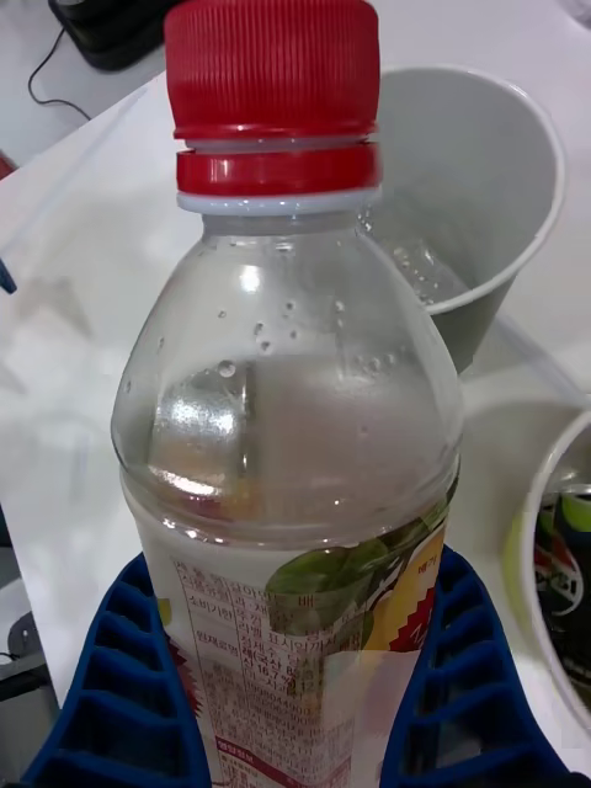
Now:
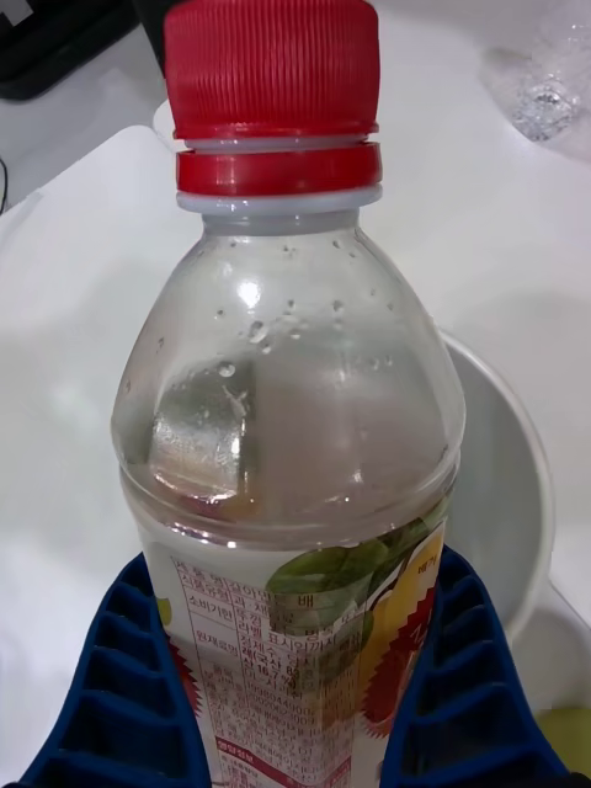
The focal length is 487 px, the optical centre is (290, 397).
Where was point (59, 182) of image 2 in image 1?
[160, 79]
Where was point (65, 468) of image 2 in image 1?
[151, 297]
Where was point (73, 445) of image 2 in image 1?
[159, 279]
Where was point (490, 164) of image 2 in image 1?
[550, 49]
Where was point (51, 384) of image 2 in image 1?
[143, 233]
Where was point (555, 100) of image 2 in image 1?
out of view
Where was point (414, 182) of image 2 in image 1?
[475, 68]
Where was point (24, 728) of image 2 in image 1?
[104, 492]
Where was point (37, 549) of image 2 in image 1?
[123, 359]
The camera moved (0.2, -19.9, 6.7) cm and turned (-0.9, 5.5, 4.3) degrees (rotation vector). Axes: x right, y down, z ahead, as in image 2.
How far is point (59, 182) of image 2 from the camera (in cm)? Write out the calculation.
Match in image 1: (160, 79)
Lens distortion: too large to triangulate
Depth ≈ 65.0 cm
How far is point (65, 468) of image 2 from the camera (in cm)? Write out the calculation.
Match in image 1: (151, 297)
Lens distortion: small
Corrected for the turn = (151, 297) rotated by (0.9, -5.5, -4.3) degrees = (91, 298)
Parallax in y = 298 − 468 = -170 px
Pixels from centre = 298 − 397 = -99 px
Depth = (focal length × move down − pixels from centre × move ahead) ÷ parallax = (487 × (-19.9) − (-99) × 6.7) ÷ (-170) = (-9691.3 − (-663.3)) ÷ (-170) = -9028 ÷ (-170) = 53.1 cm
